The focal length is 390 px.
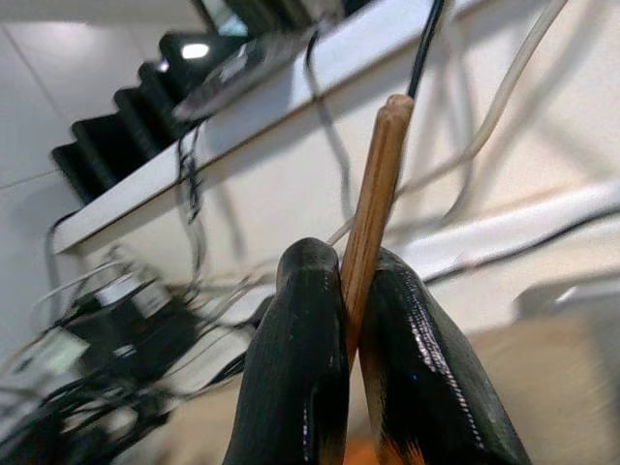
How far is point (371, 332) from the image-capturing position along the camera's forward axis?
2.79 inches

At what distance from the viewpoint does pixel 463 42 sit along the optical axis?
0.983ft

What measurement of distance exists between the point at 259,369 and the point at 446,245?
33.6 cm

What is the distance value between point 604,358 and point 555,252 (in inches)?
4.89

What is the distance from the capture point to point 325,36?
32.0 cm

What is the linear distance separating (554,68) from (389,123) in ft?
0.962

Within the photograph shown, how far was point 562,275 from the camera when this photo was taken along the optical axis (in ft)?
0.924

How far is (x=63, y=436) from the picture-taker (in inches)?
14.64

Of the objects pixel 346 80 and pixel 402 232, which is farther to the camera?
pixel 402 232

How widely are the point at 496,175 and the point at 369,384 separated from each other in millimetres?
310

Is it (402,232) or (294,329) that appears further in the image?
(402,232)

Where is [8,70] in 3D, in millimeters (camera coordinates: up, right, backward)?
(276, -537, -681)

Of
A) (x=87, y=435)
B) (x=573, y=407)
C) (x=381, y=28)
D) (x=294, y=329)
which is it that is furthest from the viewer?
(x=87, y=435)

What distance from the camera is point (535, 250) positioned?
1.064 ft

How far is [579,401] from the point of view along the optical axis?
7.10 inches

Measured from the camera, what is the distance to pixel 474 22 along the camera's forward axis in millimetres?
290

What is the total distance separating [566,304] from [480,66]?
0.187 m

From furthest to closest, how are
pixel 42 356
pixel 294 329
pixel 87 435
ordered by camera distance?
pixel 42 356
pixel 87 435
pixel 294 329

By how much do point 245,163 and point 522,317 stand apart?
30.8 cm

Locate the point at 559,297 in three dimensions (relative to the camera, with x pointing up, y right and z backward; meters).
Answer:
(-0.048, 0.167, -0.260)

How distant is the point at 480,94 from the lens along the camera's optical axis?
12.07 inches

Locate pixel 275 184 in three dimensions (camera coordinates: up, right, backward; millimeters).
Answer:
(46, -39, -426)

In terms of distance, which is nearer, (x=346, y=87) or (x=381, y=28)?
(x=381, y=28)
